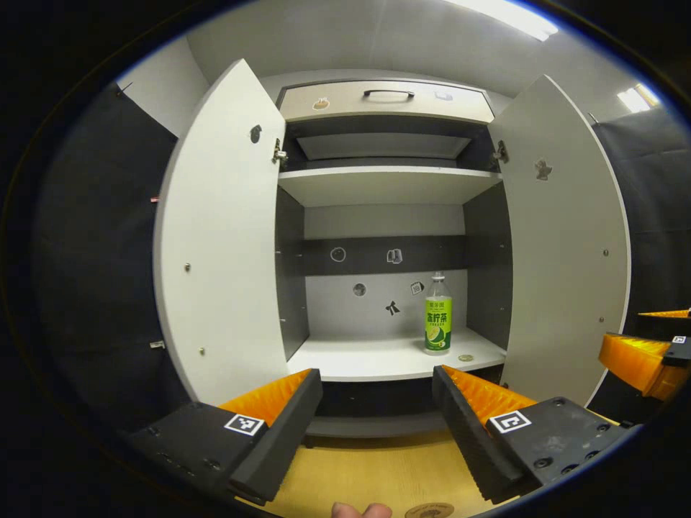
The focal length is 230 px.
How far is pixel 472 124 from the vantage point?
0.399m

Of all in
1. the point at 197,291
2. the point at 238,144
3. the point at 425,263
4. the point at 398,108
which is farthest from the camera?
the point at 425,263

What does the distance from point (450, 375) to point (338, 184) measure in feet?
1.582

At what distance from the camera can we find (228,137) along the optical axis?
0.238 meters

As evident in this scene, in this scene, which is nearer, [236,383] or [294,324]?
[236,383]

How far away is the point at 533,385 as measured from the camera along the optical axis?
0.817ft

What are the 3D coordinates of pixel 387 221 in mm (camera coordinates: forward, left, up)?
(668, -124, 128)

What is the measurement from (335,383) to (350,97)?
0.911m

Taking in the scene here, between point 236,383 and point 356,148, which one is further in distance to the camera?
point 356,148

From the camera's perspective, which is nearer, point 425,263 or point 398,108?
point 398,108

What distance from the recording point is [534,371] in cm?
26.0

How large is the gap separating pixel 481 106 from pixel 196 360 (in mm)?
762

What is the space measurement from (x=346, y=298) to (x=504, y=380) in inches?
19.72

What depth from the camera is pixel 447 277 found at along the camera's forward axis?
25.29 inches

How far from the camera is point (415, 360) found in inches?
17.60

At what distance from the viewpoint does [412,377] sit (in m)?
0.382

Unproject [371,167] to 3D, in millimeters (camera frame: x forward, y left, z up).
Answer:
(431, -47, 212)

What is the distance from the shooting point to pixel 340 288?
0.676m

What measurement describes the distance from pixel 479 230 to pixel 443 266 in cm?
17.0

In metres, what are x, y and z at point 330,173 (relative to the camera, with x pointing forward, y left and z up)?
(0.438, 0.034, 0.197)

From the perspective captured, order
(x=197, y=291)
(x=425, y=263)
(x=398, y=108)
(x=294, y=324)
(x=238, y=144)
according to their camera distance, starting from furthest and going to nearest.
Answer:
(x=425, y=263) → (x=294, y=324) → (x=398, y=108) → (x=238, y=144) → (x=197, y=291)

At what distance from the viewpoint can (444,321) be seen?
452mm

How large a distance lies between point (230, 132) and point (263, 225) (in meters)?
0.187
